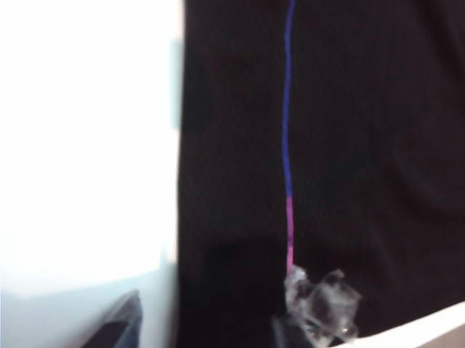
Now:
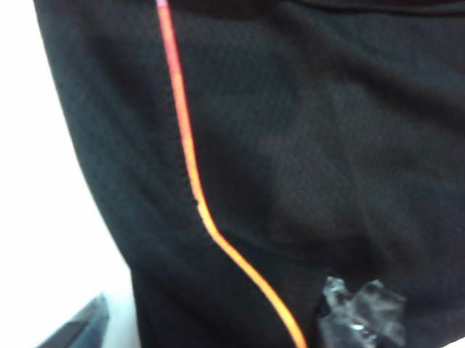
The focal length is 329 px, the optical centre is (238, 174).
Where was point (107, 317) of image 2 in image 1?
on the gripper
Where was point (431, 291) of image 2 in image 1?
[408, 154]
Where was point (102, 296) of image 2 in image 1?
on the gripper
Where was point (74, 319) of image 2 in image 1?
on the gripper
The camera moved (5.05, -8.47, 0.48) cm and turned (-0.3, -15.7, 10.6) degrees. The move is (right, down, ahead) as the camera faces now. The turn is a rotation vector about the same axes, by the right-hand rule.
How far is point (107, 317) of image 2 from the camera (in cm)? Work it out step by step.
Same point in image 1: it moves with the camera, so can't triangulate
Depth ≈ 9.6 cm
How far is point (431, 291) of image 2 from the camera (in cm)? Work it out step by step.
Same point in image 1: (408, 154)
Lens distortion: small
Without the rotation = (408, 154) rotated by (0.3, 15.7, -10.6) degrees = (536, 101)
Parallax in y = 101 − 291 = -190 px
Pixels from centre = 101 − 174 = -73 px
Depth = (focal length × move down − pixels from centre × move ahead) / parallax = (329 × (-8.47) − (-73) × 0.48) / (-190) = (-2786.63 − (-35.04)) / (-190) = -2751.59 / (-190) = 14.5 cm
